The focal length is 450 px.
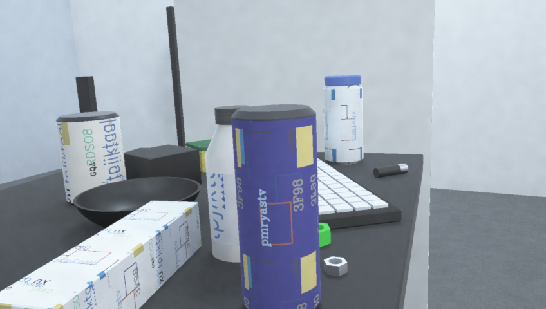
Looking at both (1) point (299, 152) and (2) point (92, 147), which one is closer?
(1) point (299, 152)

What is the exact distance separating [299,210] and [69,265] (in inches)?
5.85

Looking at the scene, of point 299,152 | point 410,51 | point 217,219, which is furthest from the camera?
point 410,51

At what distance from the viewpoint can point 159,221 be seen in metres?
0.36

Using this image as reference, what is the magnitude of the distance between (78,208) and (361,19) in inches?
28.19

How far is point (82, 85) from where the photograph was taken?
7.867 ft

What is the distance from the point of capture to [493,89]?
2.56 metres

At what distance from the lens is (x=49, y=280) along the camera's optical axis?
264 mm

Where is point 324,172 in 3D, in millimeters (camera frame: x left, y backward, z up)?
(-69, -609, -24)

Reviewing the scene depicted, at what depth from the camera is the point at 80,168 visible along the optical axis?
1.767 feet

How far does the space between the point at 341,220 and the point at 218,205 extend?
0.13 metres

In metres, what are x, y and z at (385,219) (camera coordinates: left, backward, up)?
(-0.112, -0.448, -0.064)

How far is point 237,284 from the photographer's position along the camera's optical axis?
0.34 metres

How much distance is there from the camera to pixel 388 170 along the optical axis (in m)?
0.62

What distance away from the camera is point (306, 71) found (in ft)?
3.32

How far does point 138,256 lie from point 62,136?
29.4 cm

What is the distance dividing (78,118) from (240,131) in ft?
1.10

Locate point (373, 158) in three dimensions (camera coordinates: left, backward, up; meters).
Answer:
(-0.167, -0.749, -0.007)

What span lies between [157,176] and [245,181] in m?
0.34

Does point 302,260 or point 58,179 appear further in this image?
point 58,179

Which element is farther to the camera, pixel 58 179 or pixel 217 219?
pixel 58 179

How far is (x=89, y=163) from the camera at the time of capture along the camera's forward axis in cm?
53.8

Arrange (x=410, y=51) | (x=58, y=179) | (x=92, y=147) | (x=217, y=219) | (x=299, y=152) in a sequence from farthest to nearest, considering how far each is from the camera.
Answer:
(x=410, y=51), (x=58, y=179), (x=92, y=147), (x=217, y=219), (x=299, y=152)
